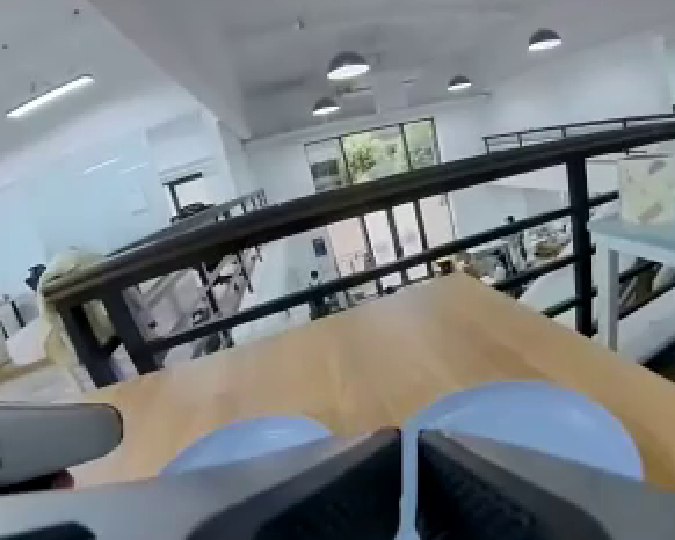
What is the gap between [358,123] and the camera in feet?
21.888

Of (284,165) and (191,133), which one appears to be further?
(284,165)

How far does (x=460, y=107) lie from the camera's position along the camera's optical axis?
6630mm

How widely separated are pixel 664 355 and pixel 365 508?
1.706 m

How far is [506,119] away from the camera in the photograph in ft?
20.301

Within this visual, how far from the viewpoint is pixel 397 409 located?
17.32 inches

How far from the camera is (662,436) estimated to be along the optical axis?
233 millimetres

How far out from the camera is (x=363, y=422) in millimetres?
434

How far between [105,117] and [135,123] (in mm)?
466

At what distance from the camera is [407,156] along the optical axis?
22.217 ft

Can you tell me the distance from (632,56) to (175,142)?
6975 millimetres

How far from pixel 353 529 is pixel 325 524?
0.013 meters

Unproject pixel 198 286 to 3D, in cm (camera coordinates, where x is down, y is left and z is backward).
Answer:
(9.9, 84.6, -210.9)

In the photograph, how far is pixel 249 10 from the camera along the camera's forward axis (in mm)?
3995

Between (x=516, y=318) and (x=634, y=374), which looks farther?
(x=516, y=318)

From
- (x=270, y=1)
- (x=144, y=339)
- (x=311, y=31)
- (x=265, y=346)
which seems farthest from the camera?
(x=311, y=31)

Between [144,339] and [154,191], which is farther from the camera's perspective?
[154,191]

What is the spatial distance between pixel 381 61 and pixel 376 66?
12.7cm

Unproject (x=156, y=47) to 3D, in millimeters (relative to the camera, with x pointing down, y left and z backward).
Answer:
(-1499, 1306, -2106)

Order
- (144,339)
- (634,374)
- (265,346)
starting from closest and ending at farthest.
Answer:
(634,374)
(265,346)
(144,339)

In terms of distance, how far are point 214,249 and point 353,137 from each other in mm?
6445

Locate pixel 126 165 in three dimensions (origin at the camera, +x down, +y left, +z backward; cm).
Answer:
(-147.3, 311.2, -476.4)

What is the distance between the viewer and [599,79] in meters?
4.120
